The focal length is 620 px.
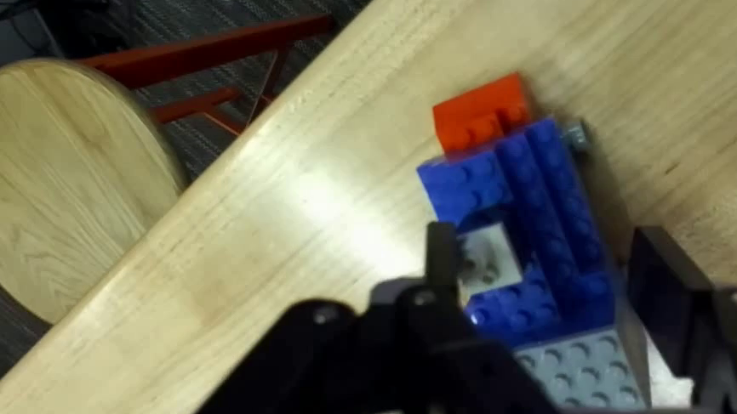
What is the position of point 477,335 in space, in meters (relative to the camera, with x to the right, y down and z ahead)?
(0.019, 0.022, 0.106)

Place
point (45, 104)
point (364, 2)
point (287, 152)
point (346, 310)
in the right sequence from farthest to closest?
point (364, 2), point (45, 104), point (287, 152), point (346, 310)

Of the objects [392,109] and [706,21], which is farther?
[392,109]

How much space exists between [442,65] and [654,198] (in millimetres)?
88

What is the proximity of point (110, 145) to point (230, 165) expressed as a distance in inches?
19.49

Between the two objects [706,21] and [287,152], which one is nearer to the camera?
[706,21]

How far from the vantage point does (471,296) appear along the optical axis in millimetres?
190

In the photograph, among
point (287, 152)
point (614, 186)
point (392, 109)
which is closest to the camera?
point (614, 186)

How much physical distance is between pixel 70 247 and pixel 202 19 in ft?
2.550

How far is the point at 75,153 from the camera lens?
73.2 cm

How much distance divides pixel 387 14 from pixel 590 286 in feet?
0.387

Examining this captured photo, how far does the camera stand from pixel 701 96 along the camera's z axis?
191mm

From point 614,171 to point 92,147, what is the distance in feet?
2.107

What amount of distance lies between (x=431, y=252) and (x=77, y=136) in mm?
673

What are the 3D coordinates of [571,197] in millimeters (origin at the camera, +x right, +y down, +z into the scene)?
(63, -3, 187)

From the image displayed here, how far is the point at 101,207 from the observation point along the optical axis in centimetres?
74.3

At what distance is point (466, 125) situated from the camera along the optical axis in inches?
7.89

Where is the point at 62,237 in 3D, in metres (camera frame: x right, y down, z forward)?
(-0.357, 0.036, 0.780)

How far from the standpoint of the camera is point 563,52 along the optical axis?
204 mm

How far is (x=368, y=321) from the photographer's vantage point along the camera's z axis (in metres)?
0.123

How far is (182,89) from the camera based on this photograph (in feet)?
4.665

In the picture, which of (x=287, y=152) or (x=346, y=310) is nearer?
(x=346, y=310)

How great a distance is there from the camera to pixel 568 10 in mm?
199
